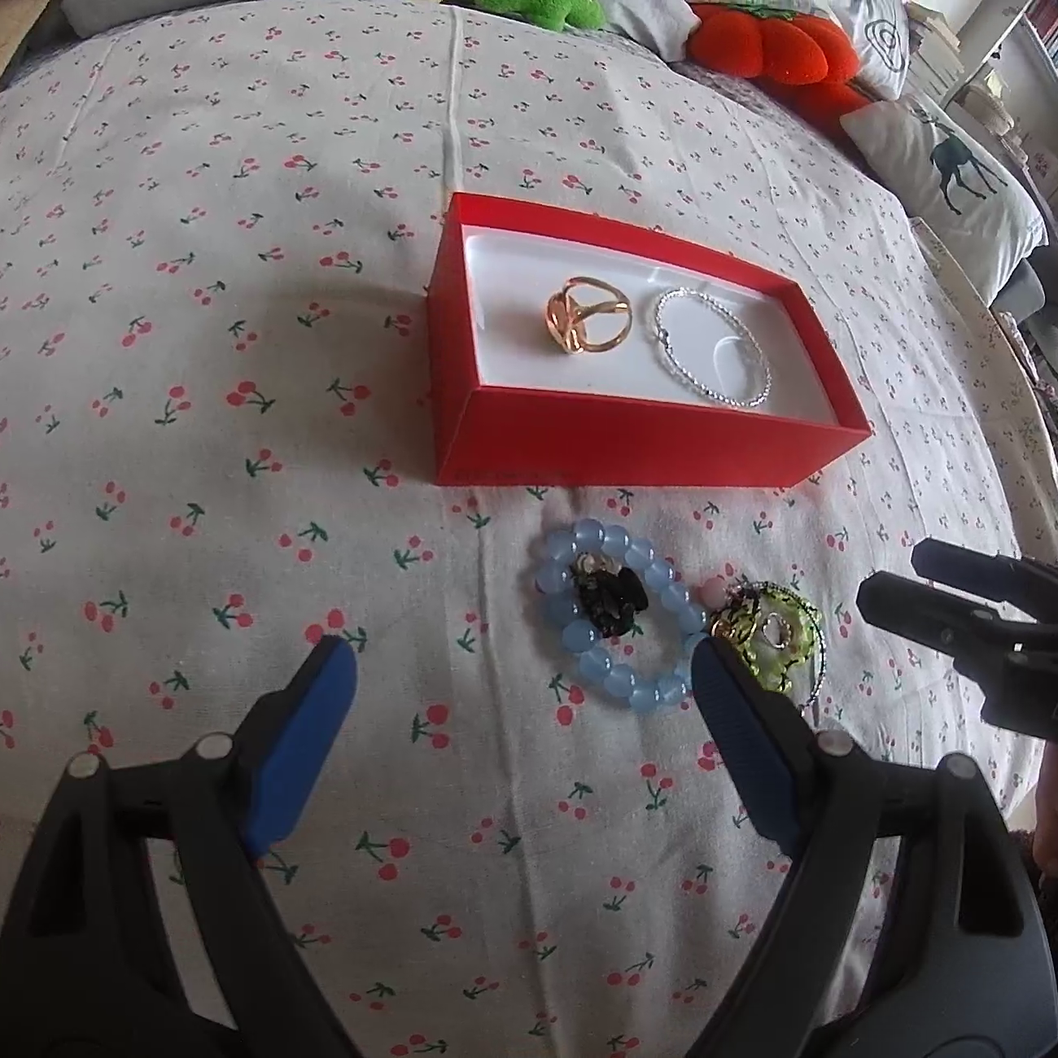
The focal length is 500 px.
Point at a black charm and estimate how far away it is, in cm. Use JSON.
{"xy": [612, 601], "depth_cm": 17.1}
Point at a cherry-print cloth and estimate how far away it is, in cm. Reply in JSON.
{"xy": [164, 259], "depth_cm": 16.0}
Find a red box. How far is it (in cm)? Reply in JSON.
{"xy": [494, 435], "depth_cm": 14.4}
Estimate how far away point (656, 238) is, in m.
0.182
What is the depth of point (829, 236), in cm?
37.6
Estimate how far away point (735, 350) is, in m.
0.201
